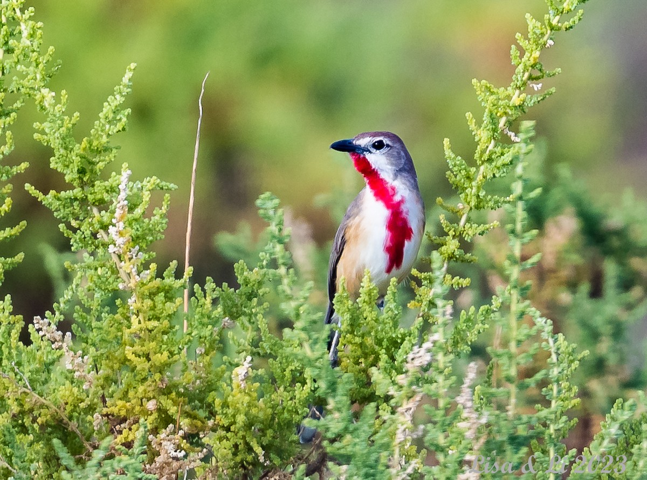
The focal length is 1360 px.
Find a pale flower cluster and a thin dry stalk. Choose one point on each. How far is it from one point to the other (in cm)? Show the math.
Pale flower cluster: pixel (125, 241), depth ≈ 84.6 cm
Thin dry stalk: pixel (191, 198), depth ≈ 91.7 cm
Gap in the image plane ≈ 4.5 cm
Depth gap = 91.7 - 84.6 = 7.1 cm
Distance = √(gap in the image plane² + depth gap²) = √(4.5² + 7.1²) = 8.4 cm
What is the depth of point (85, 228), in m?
0.867
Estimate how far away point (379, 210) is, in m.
1.325
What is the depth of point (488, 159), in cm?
89.2
